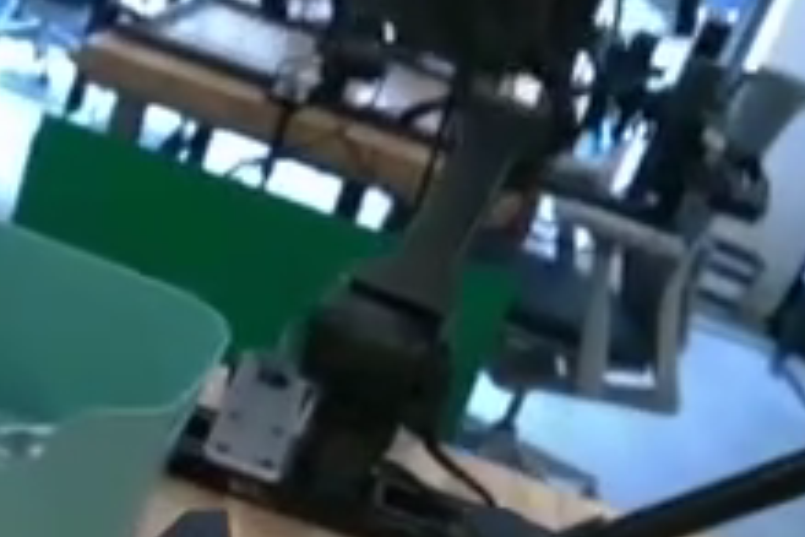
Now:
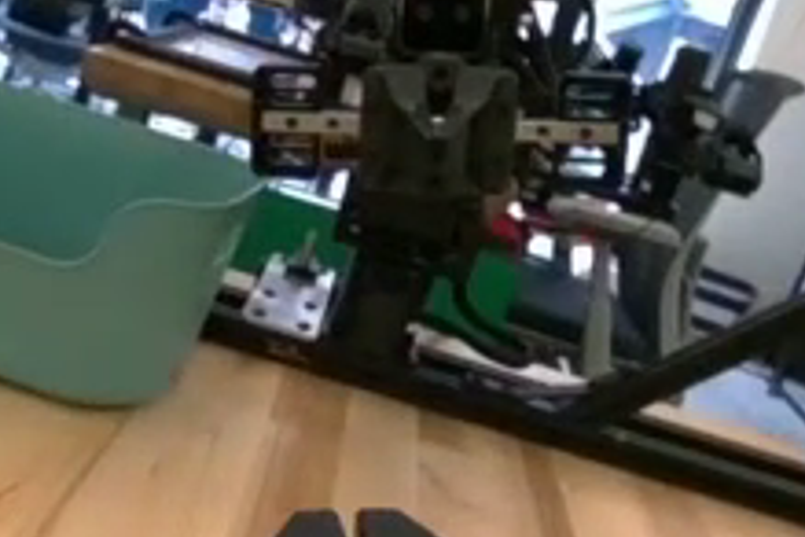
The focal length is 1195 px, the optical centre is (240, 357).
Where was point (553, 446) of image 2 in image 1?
out of view
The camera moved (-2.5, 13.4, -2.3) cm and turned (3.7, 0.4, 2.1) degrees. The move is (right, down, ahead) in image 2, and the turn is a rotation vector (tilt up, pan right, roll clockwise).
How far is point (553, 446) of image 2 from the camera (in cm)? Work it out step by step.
Match in image 1: out of view, so can't triangulate
Depth: about 75.8 cm
